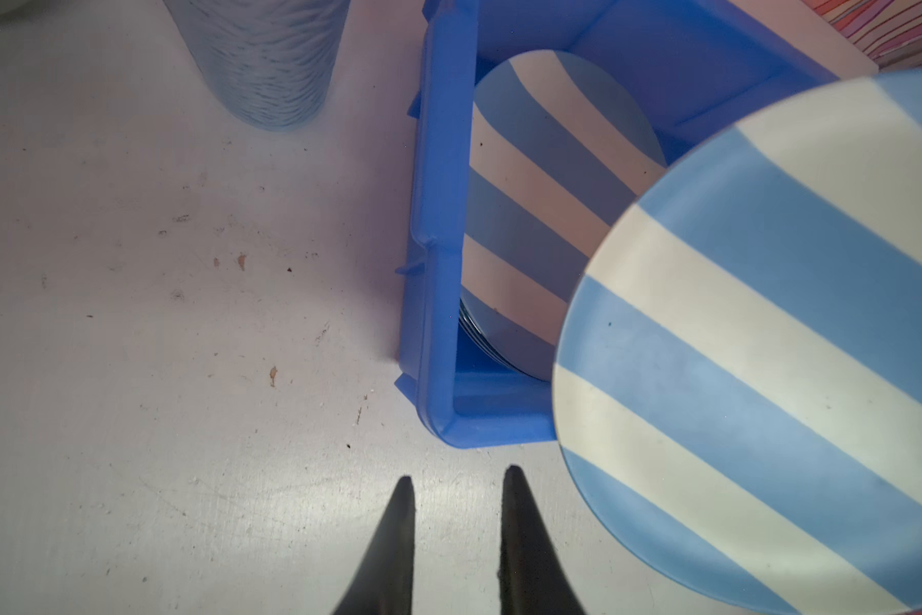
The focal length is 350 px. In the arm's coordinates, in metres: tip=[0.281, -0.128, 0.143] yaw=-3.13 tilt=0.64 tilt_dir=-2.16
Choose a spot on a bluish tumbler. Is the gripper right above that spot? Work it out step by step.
Bluish tumbler: at (262, 45)
Spot straight below the gripper: (351, 399)
Error right in the image ≈ -0.048 m
Error up in the image ≈ 0.144 m
Image right, in the arm's axes = (cos(yaw), sin(yaw)) = (cos(-3.13), sin(-3.13)) = (-1.000, -0.012)
Image up, in the arm's axes = (-sin(yaw), cos(yaw)) = (0.012, -1.000)
Move = error right · image right + error up · image up = -0.048 · (-1.000, -0.012) + 0.144 · (0.012, -1.000) = (0.050, -0.143) m
New position = tip + move = (0.281, -0.128) + (0.050, -0.143) = (0.331, -0.271) m
Length of the move = √(0.050² + (-0.143)²) = 0.151 m
Lined up (within 0.02 m)? 0.151 ≥ 0.02, so no
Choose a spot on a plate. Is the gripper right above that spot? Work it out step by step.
Plate: at (566, 157)
Spot straight below the gripper: (351, 399)
Error right in the image ≈ 0.128 m
Error up in the image ≈ 0.146 m
Image right, in the arm's axes = (cos(yaw), sin(yaw)) = (cos(-3.13), sin(-3.13)) = (-1.000, -0.012)
Image up, in the arm's axes = (-sin(yaw), cos(yaw)) = (0.012, -1.000)
Move = error right · image right + error up · image up = 0.128 · (-1.000, -0.012) + 0.146 · (0.012, -1.000) = (-0.126, -0.148) m
New position = tip + move = (0.281, -0.128) + (-0.126, -0.148) = (0.155, -0.276) m
Length of the move = √((-0.126)² + (-0.148)²) = 0.194 m
Lined up (within 0.02 m)? 0.194 ≥ 0.02, so no
